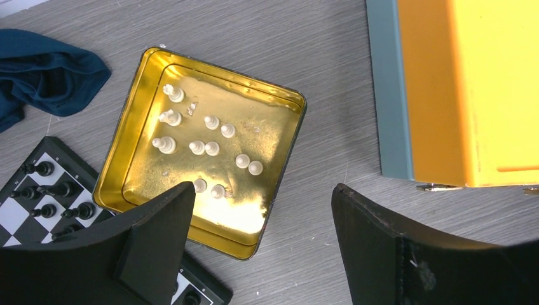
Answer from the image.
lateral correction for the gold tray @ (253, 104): left 1.1 cm
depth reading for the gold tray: 31.3 cm
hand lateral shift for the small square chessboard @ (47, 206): left 24.0 cm
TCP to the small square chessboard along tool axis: 7.0 cm
